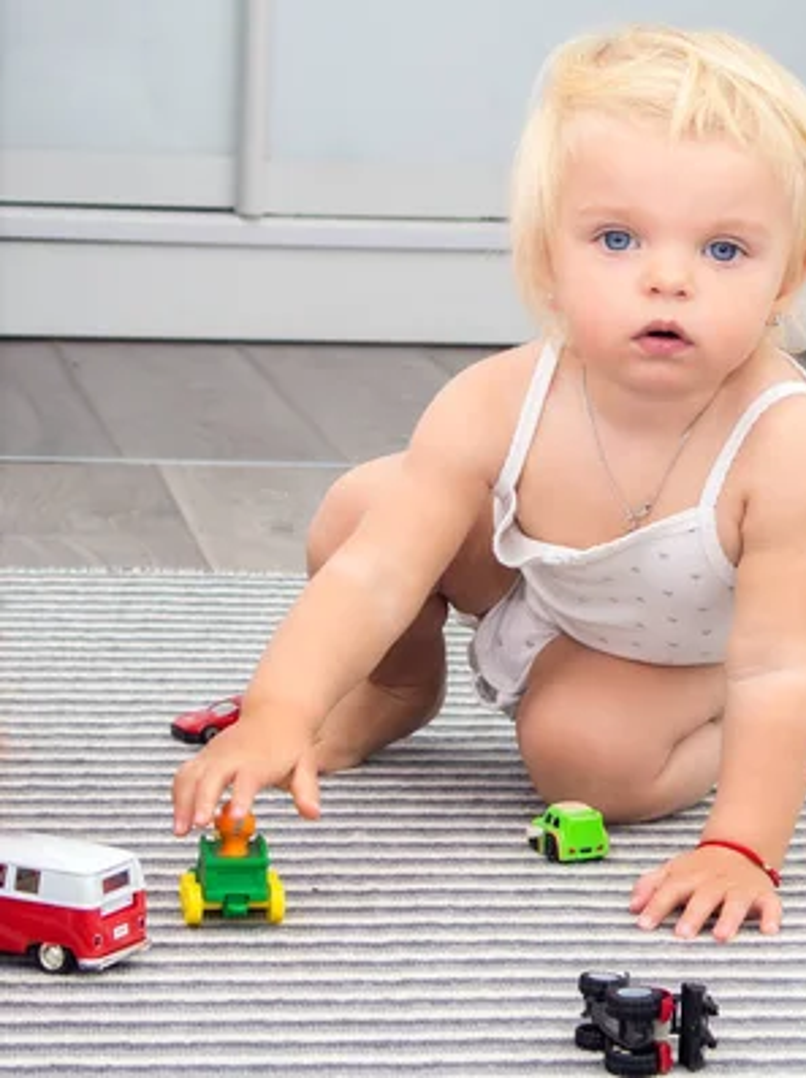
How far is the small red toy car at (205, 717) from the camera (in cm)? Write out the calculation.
Opposite edges: (170, 734), (241, 707)
True span ≈ 3.9 cm
Span in pixels = √((241 − 170)² + (734 − 707)²) = 76 px
Focal length ≈ 4360 px
Depth = focal length × true span / span in pixels = 4360 × 3.9 / 76 = 223.7 cm
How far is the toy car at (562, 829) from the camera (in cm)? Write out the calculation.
Opposite edges: (526, 832), (608, 833)
True span ≈ 3.9 cm
Span in pixels = √((608 − 526)² + (833 − 832)²) = 82 px
Depth = focal length × true span / span in pixels = 4360 × 3.9 / 82 = 207.4 cm
